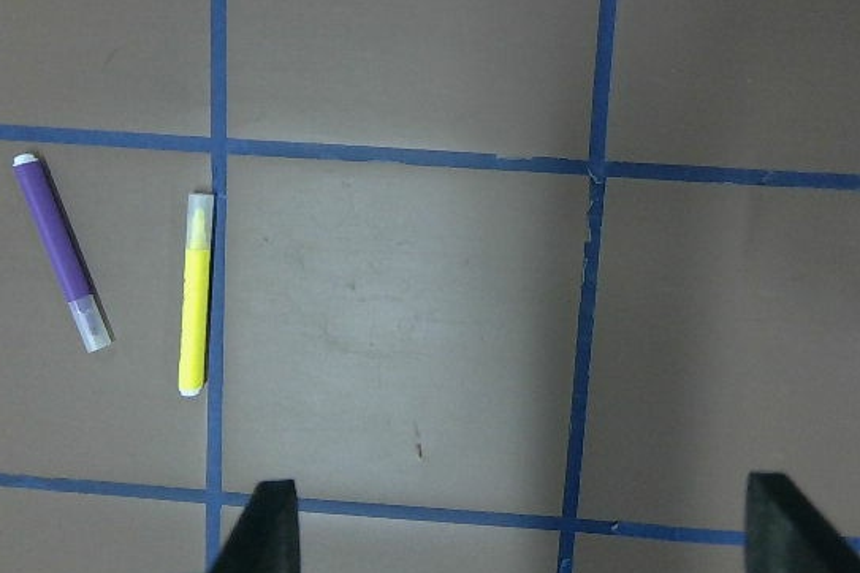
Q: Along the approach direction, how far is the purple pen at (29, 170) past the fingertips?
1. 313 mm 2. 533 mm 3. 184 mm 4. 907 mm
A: 1
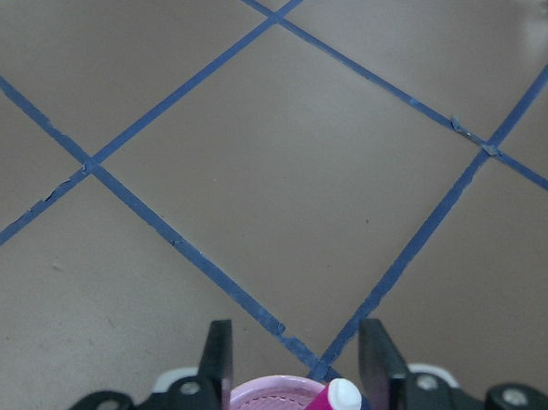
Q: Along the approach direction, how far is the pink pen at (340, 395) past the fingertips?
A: 15 mm
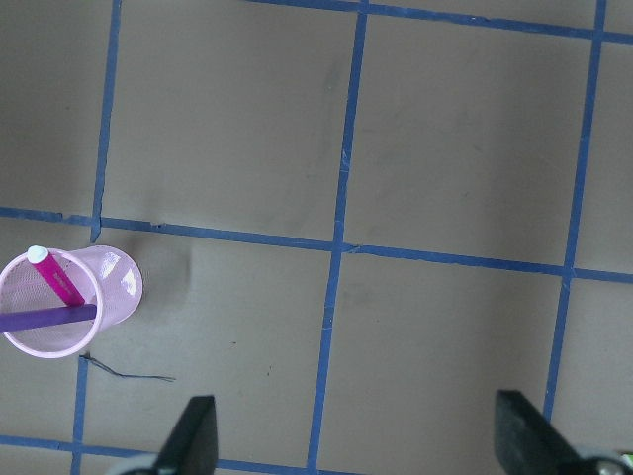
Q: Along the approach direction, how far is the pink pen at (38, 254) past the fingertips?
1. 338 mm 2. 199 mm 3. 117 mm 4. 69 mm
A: 2
